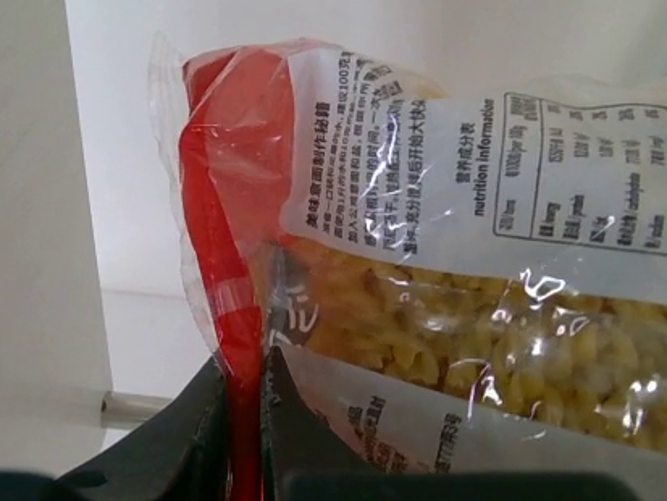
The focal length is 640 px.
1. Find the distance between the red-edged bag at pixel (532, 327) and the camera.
14.5 centimetres
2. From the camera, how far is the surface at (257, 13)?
42.8 centimetres
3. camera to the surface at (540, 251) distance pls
14.6 centimetres
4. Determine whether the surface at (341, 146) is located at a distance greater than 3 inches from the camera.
yep
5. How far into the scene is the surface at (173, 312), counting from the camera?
61.3 centimetres
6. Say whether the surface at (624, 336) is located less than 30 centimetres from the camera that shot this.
yep
